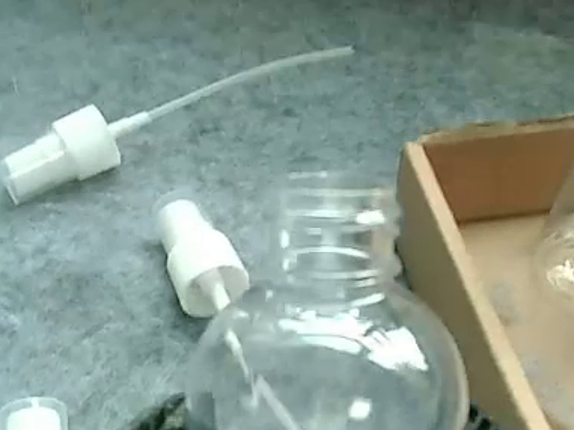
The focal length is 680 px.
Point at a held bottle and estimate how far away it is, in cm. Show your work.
Pixel: (318, 353)
Edge pixels: (186, 405), (467, 405)
Size in the image = 467 − 186 = 281 px
Physical size ≈ 4.8 cm
Distance from the camera = focal length × physical size ÷ size in the image = 680 × 4.8 ÷ 281 = 11.6 cm
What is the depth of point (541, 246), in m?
0.24
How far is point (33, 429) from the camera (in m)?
0.18
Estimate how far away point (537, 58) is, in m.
0.32
